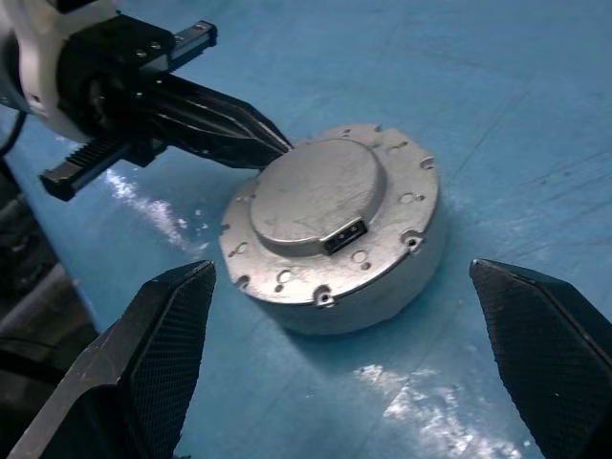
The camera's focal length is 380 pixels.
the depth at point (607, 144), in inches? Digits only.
6
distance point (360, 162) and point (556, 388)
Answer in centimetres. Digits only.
10
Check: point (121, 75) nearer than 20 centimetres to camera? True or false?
true
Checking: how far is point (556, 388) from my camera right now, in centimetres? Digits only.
7
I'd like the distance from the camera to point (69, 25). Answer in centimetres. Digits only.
16
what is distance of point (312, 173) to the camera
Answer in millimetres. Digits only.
152
